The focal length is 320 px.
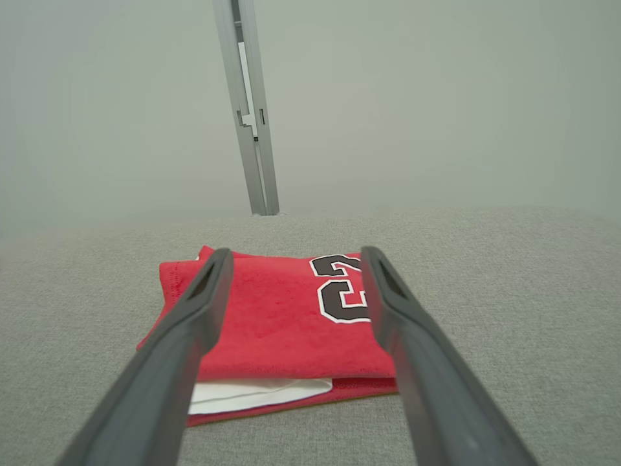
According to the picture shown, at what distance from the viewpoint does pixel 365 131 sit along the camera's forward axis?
740mm

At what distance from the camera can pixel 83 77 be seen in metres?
0.716

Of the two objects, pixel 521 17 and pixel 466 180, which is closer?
pixel 521 17

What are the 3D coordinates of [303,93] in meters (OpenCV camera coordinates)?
(-0.016, -0.311, 0.710)

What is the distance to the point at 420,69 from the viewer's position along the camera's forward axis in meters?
0.674

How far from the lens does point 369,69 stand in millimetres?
680

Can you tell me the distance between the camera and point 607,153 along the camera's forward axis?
72.6cm

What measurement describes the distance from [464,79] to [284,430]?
73.1cm

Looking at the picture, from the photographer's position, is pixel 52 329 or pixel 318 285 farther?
pixel 52 329

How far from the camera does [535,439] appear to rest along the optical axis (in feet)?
0.656

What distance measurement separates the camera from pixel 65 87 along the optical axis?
0.728m

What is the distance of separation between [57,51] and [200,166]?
1.397 feet

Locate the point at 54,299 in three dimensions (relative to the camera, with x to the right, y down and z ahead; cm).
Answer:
(-29.7, 7.8, 34.2)

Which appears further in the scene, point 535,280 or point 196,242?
point 196,242

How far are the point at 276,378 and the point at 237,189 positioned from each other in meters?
0.664

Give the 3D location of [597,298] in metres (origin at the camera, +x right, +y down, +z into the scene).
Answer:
(0.261, 0.059, 0.302)

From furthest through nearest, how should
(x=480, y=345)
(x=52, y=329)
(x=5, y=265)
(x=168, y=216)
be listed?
(x=168, y=216)
(x=5, y=265)
(x=52, y=329)
(x=480, y=345)

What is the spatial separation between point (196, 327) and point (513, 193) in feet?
2.878

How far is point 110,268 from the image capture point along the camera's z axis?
15.37 inches

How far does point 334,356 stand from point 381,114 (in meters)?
0.625

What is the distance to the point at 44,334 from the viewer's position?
293 mm

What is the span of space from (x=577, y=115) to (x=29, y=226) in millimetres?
1484

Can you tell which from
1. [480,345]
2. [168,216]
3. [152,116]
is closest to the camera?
[480,345]
